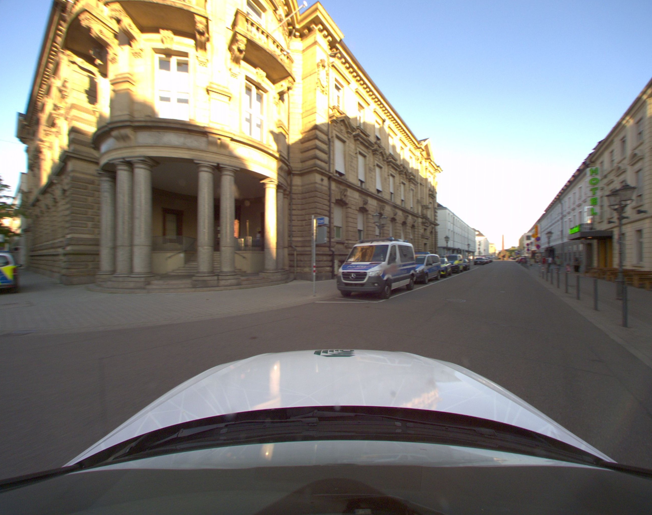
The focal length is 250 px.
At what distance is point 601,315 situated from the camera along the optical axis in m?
6.72

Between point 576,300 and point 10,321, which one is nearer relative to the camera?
point 10,321

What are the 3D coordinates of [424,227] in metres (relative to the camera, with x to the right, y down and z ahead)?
(14.45, -4.36, 35.55)

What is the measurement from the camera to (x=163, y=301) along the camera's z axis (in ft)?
29.9

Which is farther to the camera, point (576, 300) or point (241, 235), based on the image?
point (241, 235)

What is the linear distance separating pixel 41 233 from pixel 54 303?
24360mm

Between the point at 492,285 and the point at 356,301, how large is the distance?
375 inches

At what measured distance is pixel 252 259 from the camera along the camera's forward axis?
1691 centimetres

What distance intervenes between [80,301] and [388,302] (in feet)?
36.8

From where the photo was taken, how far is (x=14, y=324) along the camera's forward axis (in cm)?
642

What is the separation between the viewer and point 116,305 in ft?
27.5

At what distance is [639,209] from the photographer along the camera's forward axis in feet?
48.5

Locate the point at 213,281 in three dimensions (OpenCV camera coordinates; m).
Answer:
(-5.22, 1.10, 11.54)

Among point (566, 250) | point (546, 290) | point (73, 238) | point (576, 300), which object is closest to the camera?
point (576, 300)

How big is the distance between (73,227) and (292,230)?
40.7 feet

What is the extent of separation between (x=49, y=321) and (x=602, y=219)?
36823 mm

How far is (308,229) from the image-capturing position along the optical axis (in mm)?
16665

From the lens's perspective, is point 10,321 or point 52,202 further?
point 52,202

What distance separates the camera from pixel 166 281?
1131 cm

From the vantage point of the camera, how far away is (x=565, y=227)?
37.6 m

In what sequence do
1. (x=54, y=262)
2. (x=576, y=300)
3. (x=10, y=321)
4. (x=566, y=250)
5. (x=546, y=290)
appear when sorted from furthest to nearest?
1. (x=566, y=250)
2. (x=54, y=262)
3. (x=546, y=290)
4. (x=576, y=300)
5. (x=10, y=321)

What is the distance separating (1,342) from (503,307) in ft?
39.9

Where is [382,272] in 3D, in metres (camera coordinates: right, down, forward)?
(2.13, 0.57, 9.10)
